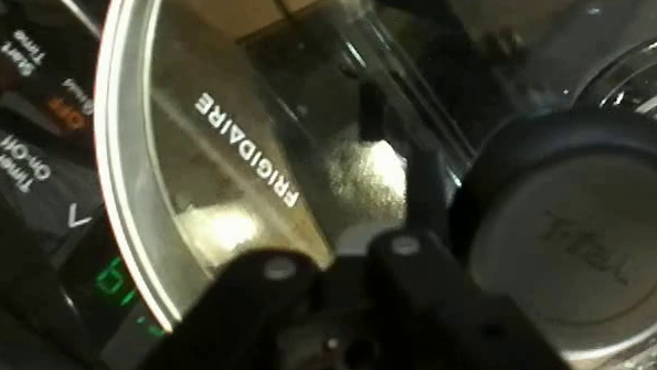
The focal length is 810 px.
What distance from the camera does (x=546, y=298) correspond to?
0.511 ft

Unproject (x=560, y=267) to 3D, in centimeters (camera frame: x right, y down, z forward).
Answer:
(4.5, 1.6, 15.3)

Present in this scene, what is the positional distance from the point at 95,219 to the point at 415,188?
6.58 inches

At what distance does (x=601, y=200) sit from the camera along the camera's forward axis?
5.82 inches

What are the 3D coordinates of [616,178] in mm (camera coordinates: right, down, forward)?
(54, -1, 146)

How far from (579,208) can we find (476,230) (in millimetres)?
20

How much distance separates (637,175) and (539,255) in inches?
0.95

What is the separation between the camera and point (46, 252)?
0.920ft

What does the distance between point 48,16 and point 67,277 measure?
0.09m

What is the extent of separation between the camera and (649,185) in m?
0.15

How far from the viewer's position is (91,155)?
0.29 m

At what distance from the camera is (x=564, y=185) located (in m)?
0.15

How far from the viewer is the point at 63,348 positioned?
285mm

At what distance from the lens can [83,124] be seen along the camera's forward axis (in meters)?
0.29

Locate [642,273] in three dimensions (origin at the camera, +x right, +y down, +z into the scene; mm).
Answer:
(60, 17, 152)

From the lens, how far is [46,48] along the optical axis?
0.921 feet

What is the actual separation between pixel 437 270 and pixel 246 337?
3.0 centimetres
